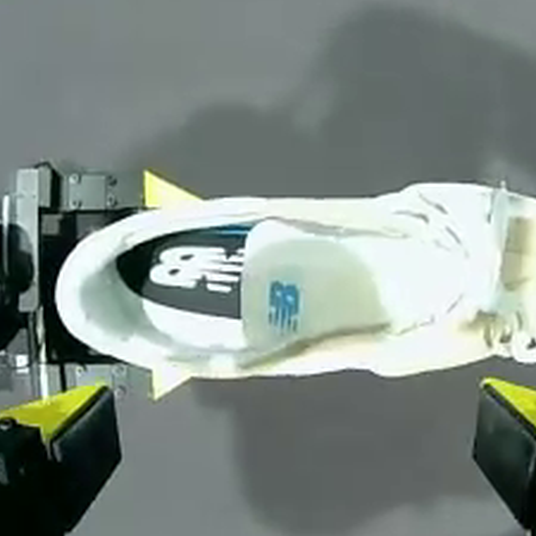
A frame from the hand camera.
Ignoring how they appear in the image, which is smaller: the tongue at pixel <315, 282> or the shoe at pixel <420, 279>? The tongue
Taking the tongue at pixel <315, 282> as reference, does the shoe at pixel <420, 279> lie to the right or left of it in the picture? Right
